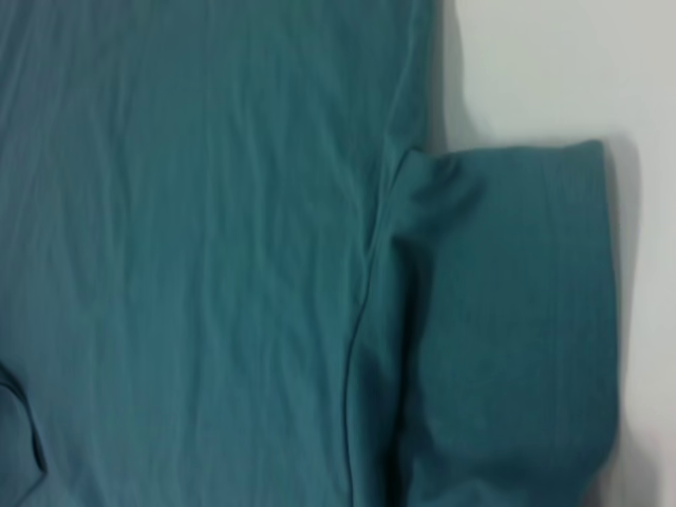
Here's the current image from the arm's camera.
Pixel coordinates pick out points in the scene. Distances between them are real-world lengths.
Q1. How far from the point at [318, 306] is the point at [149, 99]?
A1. Around 0.222 m

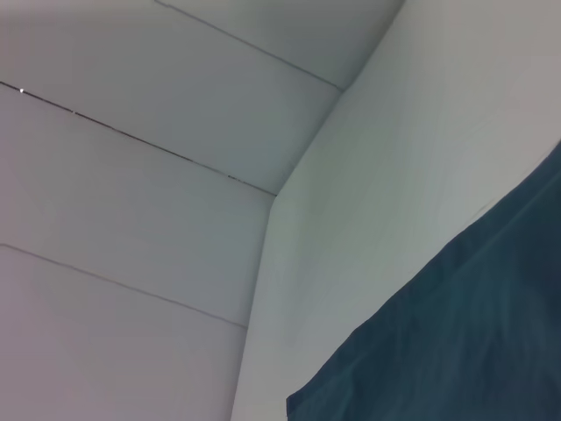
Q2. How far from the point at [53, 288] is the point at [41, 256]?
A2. Around 0.071 m

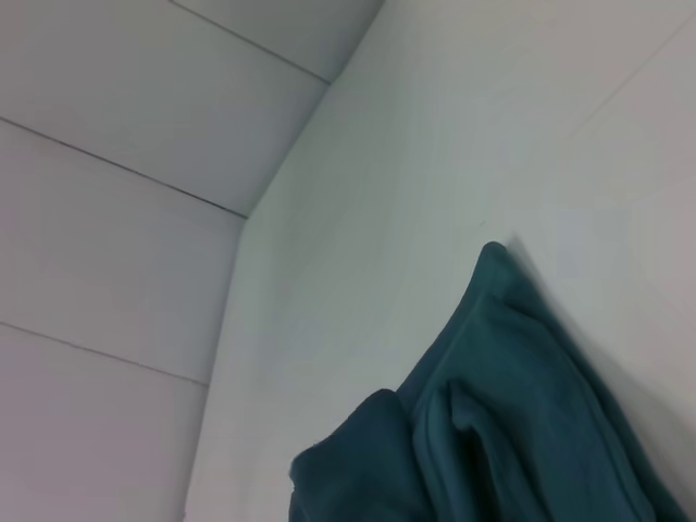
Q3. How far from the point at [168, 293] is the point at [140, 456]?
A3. Around 0.285 m

